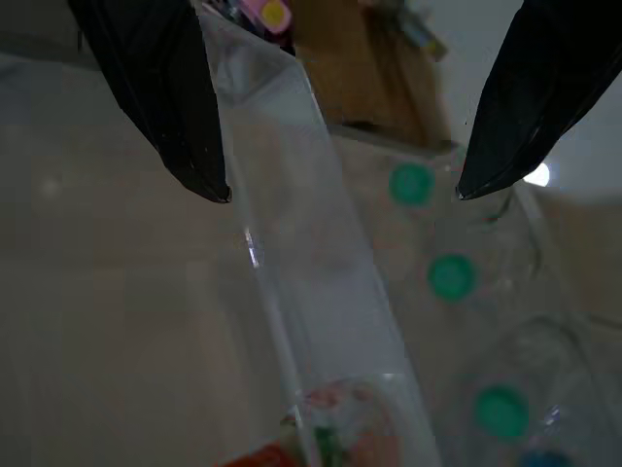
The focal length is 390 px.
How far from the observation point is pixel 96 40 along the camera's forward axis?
2.37 inches

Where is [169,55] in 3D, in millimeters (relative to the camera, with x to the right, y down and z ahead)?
(-27, -35, 72)

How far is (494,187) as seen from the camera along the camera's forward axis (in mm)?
98

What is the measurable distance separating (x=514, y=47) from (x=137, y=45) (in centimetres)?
7.5

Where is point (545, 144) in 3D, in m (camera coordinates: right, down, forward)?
(0.050, -0.021, 0.082)

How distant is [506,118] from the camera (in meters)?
0.09

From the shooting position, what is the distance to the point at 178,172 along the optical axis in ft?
0.28

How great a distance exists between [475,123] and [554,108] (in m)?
0.03

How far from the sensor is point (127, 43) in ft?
0.21

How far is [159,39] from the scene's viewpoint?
69 millimetres

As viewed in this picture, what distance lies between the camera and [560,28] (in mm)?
69

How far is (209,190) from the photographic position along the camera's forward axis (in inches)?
3.71

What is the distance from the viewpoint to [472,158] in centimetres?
10.5

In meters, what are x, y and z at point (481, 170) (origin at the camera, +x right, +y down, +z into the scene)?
(0.044, -0.018, 0.099)

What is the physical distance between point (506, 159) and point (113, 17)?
0.08 meters
